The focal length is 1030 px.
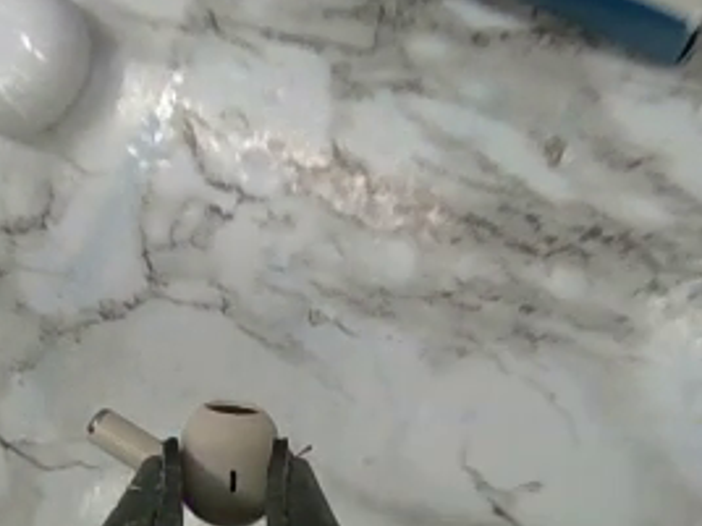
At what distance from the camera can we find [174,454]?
143 millimetres

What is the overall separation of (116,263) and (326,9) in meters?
0.09

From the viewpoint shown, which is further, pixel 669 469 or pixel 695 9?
pixel 669 469

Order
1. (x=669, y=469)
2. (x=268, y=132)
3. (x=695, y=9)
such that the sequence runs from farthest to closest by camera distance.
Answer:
(x=268, y=132) → (x=669, y=469) → (x=695, y=9)

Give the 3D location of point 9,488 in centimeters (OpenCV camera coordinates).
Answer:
(-9.2, 6.1, 26.8)

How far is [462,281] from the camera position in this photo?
0.837 ft

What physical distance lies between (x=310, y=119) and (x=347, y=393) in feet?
0.23

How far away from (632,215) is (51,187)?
14.9 centimetres

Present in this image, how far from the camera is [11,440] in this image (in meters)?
0.27

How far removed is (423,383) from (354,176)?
5.4 centimetres

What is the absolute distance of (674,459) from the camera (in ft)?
0.80

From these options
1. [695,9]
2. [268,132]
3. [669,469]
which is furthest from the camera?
[268,132]

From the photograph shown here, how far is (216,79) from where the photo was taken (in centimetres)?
26.9

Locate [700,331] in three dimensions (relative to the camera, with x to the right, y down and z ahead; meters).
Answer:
(0.081, 0.016, 0.246)

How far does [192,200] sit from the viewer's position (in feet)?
0.88

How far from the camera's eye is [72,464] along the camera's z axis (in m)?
0.27

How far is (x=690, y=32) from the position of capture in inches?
8.77

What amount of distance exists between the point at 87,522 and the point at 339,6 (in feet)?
0.49

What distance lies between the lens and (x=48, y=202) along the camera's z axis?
0.896 ft

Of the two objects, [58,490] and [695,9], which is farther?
[58,490]

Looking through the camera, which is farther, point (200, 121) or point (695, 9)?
point (200, 121)

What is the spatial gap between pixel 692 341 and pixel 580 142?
0.177ft

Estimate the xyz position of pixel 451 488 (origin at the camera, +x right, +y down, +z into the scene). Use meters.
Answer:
(0.025, 0.055, 0.251)
